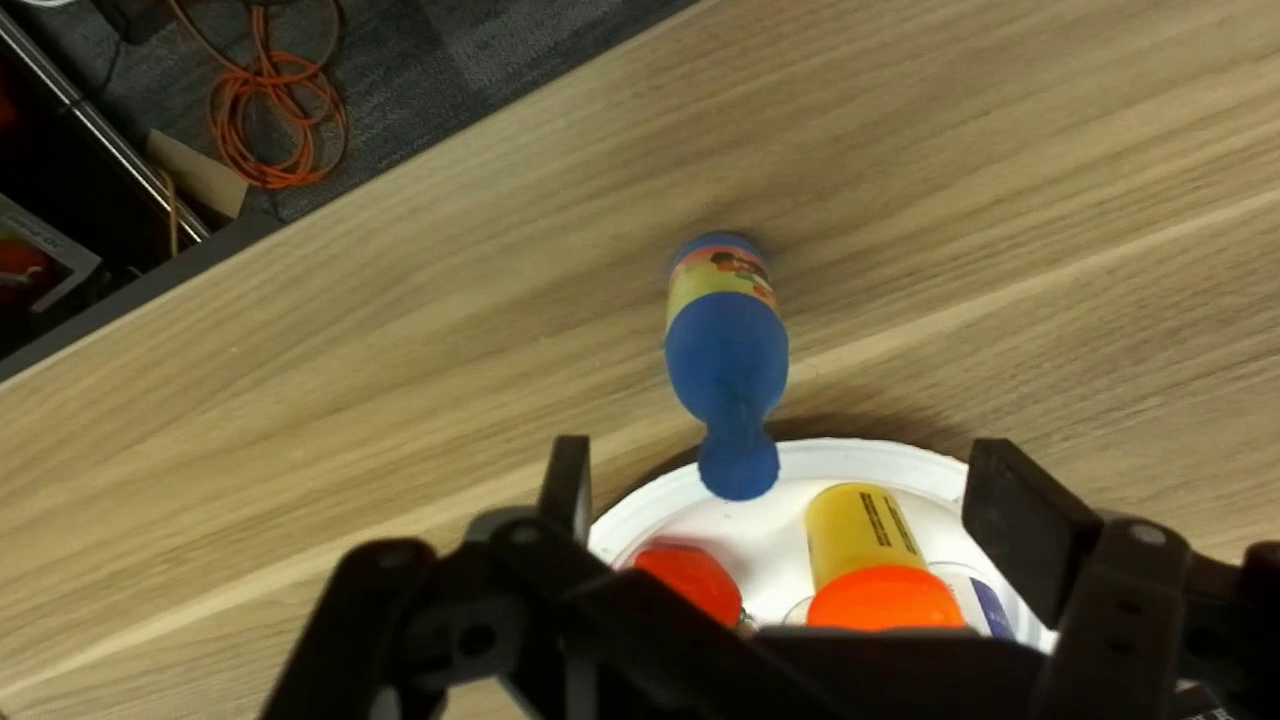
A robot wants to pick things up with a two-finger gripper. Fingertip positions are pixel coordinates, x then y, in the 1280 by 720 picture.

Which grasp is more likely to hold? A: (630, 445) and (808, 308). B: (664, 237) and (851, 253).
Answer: A

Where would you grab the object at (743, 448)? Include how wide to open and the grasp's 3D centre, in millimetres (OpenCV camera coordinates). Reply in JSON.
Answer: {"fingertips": [[648, 388], [817, 405]], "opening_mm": 42, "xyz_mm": [22, 8, 179]}

